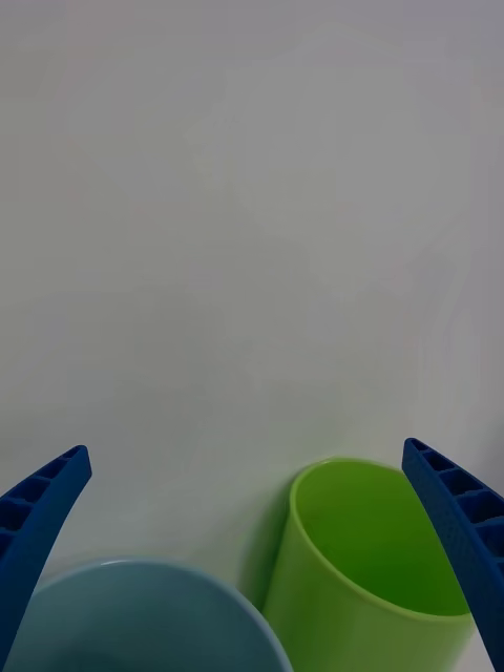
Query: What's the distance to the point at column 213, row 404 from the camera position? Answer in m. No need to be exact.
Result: 0.28
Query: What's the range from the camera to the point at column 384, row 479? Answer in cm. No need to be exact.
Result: 41
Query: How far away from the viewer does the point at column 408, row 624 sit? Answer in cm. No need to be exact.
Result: 27
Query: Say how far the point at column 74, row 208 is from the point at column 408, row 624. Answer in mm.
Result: 316
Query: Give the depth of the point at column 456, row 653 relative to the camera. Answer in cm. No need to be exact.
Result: 29
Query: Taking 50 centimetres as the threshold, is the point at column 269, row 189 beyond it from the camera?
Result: nope
